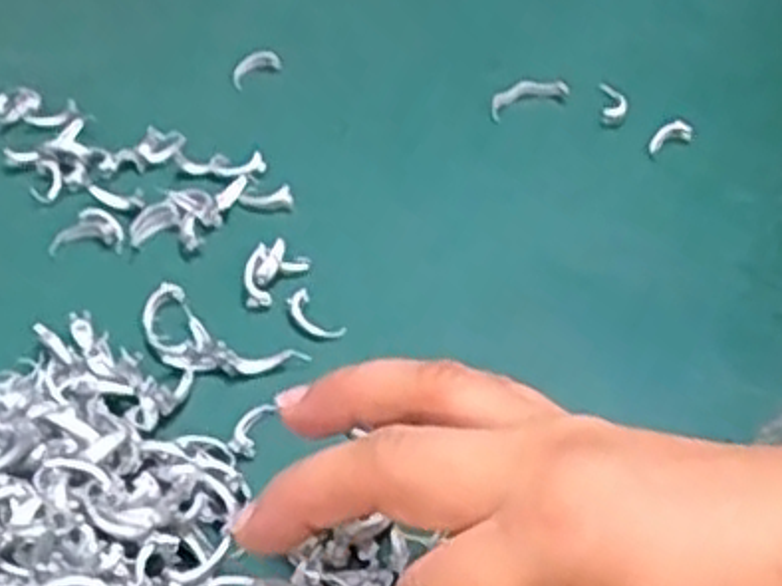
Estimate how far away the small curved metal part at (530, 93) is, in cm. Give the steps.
Opposite edges: (490, 108), (568, 85)
Actual size ≈ 3.3 cm
Size in pixels = √((568 - 490)² + (108 - 85)²) = 81 px
Focal length ≈ 1120 px
Distance from the camera = focal length · actual size / size in pixels = 1120 · 3.3 / 81 = 45.6 cm
